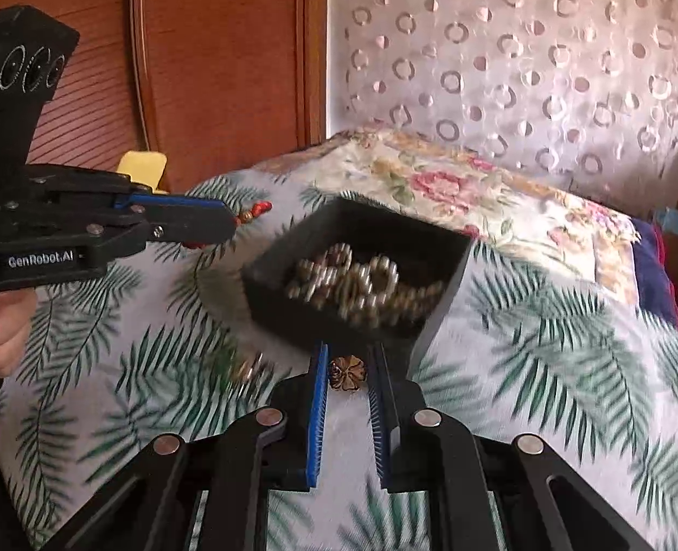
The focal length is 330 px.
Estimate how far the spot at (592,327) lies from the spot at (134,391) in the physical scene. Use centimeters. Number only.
38.4

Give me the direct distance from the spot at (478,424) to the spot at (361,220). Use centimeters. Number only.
19.2

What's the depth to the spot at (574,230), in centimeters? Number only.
90.1

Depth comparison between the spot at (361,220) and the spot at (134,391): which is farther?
spot at (361,220)

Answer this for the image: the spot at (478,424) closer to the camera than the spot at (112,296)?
yes

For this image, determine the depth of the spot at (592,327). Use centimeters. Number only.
23.6

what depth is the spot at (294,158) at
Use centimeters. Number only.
114.3

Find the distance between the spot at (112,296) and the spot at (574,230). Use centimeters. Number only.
119.3

